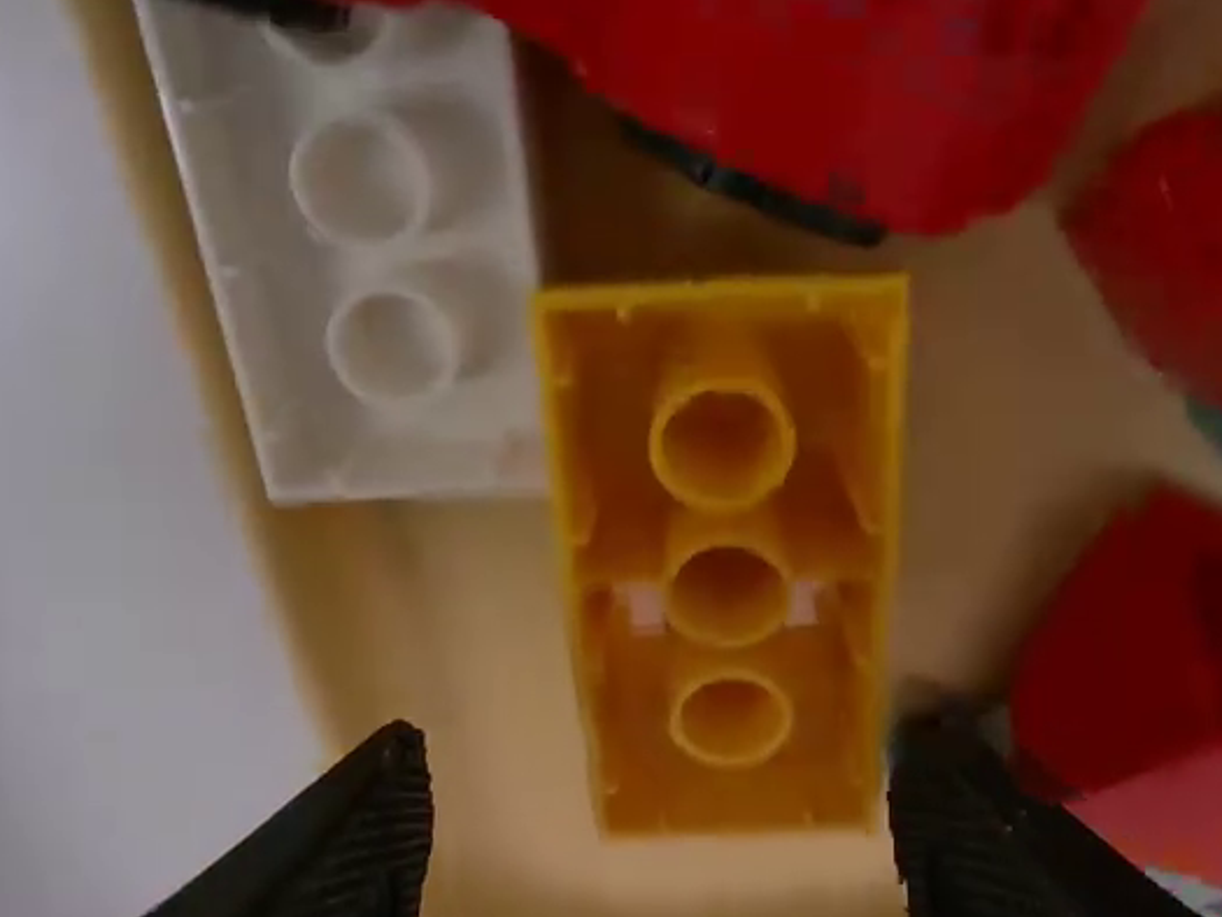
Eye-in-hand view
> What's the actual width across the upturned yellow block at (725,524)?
Measured across, the upturned yellow block at (725,524) comes to 3.2 cm.
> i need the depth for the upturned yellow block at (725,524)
The upturned yellow block at (725,524) sits 8.9 cm from the camera.
